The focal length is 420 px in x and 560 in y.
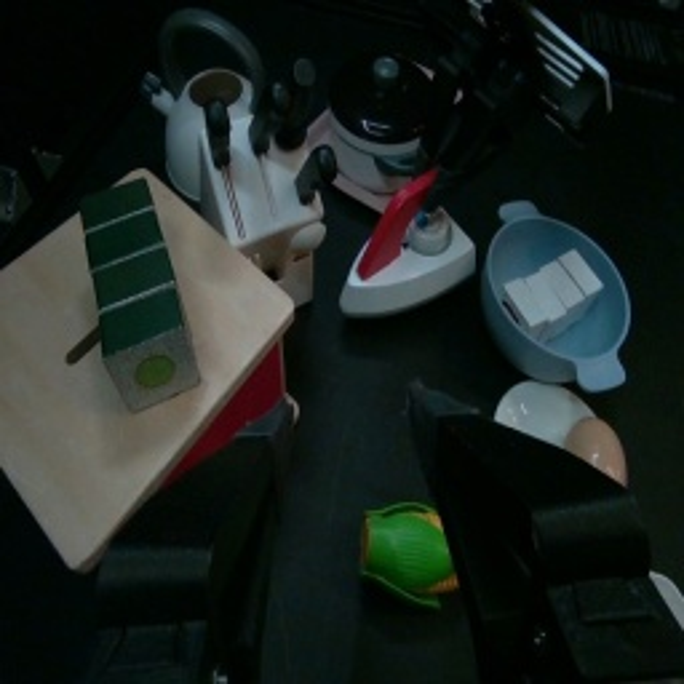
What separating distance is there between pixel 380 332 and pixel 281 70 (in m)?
0.337

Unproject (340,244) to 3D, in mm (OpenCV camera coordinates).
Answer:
(-3, -79, 439)

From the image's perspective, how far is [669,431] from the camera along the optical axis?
0.367 meters

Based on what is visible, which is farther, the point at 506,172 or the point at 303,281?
the point at 506,172

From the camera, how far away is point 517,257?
41.0cm

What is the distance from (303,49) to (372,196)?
24.6 centimetres

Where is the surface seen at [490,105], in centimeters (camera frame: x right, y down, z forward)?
(9.8, -12.0, 27.6)

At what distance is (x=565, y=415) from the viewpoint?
1.173ft

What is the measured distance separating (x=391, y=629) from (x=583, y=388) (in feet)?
0.701

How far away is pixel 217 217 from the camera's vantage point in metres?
0.309

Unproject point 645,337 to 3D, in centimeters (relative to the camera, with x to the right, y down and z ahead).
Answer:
(29.8, -0.5, 40.9)

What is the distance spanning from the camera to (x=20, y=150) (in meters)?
0.441

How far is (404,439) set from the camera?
0.354m

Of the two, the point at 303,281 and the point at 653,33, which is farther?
the point at 653,33

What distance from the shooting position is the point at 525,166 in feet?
1.660

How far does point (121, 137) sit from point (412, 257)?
0.370 m

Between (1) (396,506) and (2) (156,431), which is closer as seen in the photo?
(2) (156,431)

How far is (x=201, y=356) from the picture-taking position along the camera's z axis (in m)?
0.241

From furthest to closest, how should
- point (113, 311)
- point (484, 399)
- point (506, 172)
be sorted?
point (506, 172) > point (484, 399) > point (113, 311)

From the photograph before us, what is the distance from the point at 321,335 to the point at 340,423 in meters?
0.069

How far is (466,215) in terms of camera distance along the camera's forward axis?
466 mm

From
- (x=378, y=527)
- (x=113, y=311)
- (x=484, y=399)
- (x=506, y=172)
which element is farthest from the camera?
(x=506, y=172)

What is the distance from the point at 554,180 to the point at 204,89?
15.82 inches
